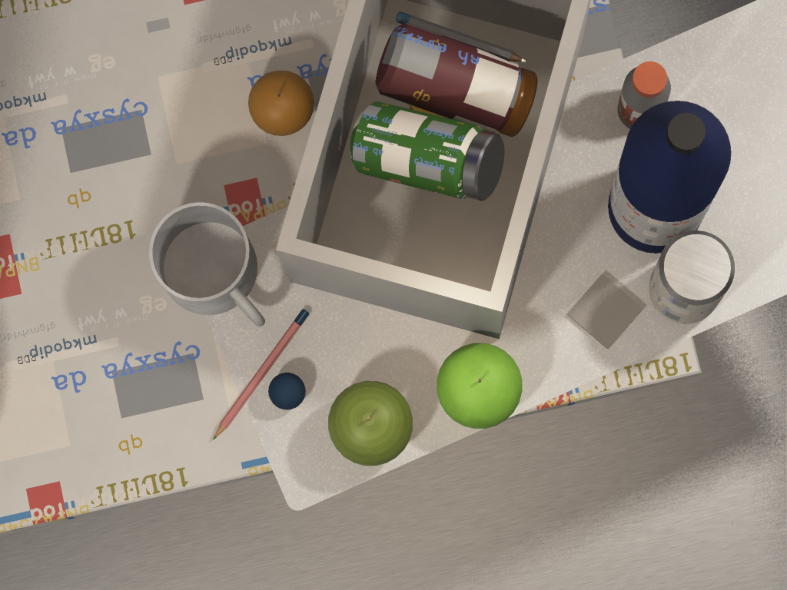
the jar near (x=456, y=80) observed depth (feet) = 6.7
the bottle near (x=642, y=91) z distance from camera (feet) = 6.8
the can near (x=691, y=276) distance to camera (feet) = 6.7
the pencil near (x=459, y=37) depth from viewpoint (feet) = 6.8
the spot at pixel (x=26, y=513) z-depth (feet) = 7.1
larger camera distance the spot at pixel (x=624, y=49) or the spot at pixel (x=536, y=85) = spot at pixel (x=624, y=49)
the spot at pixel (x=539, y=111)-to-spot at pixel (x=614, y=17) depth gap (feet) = 2.4
